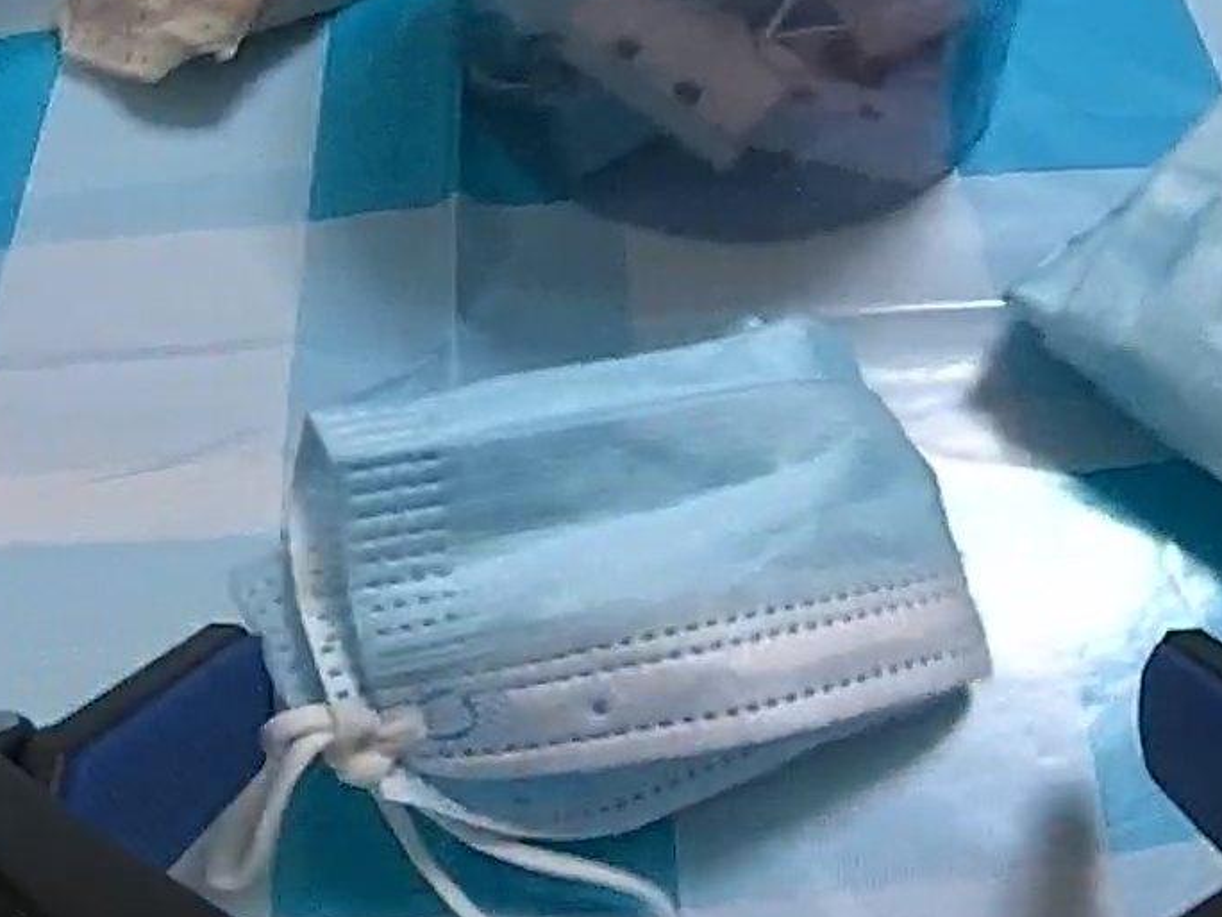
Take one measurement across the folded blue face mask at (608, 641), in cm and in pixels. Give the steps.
Real size ≈ 7.5 cm
Endpoints: (282, 568), (908, 709)
Apparent size = sqrt((908 - 282)^2 + (709 - 568)^2) = 642 px
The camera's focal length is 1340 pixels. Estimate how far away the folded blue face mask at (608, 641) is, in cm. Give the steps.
Distance = focal length * real size / apparent size = 1340 * 7.5 / 642 = 15.7 cm
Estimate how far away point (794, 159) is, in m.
0.202
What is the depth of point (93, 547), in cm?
18.5
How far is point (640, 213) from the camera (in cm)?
21.5
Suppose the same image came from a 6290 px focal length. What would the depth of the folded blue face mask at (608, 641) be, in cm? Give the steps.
Distance = focal length * real size / apparent size = 6290 * 7.5 / 642 = 73.5 cm
